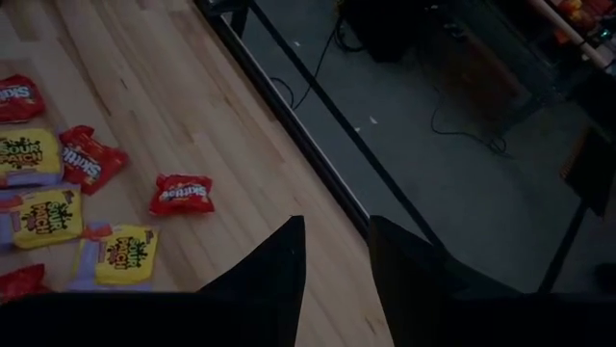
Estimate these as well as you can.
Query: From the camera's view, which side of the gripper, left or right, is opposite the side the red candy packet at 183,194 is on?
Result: Right.
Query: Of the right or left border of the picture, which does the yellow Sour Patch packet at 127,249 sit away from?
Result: Right.
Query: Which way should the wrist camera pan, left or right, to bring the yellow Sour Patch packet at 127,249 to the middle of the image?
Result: Left.
